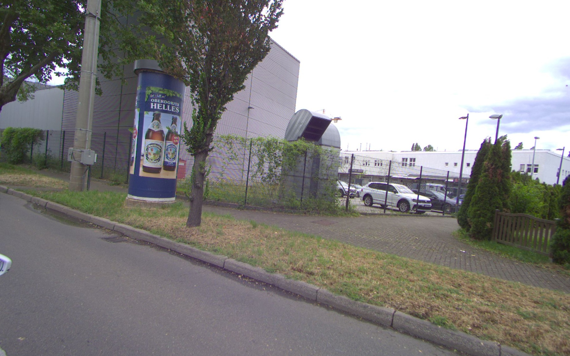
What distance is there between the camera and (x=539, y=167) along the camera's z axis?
5139 cm

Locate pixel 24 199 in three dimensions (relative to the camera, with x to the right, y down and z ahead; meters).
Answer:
(-8.51, 0.44, 9.51)

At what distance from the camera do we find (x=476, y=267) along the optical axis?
21.3 ft

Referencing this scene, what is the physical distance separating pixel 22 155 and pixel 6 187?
1477cm

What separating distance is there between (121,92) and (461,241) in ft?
72.3

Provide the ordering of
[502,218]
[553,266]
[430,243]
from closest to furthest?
[553,266], [430,243], [502,218]

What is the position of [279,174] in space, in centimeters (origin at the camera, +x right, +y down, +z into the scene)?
(-27, -44, 1161)

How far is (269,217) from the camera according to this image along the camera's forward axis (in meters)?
10.2

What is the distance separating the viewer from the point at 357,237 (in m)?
8.46

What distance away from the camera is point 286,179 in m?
11.7

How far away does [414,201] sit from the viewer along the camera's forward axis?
54.9 ft

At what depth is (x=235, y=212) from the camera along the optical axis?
35.4ft

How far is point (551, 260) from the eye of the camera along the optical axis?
7.42m

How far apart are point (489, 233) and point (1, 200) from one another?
15.5 m

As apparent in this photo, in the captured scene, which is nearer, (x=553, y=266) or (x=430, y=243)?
(x=553, y=266)

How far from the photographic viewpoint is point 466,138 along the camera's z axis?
58.6ft

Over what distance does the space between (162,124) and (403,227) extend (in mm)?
9275

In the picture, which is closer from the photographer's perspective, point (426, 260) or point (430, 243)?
point (426, 260)

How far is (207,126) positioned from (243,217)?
4.06 metres

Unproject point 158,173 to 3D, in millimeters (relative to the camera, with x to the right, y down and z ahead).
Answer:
(-3770, -347, 8651)

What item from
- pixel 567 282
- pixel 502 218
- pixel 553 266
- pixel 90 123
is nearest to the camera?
pixel 567 282

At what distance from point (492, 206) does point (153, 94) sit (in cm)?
1104

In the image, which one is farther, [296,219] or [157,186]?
[296,219]
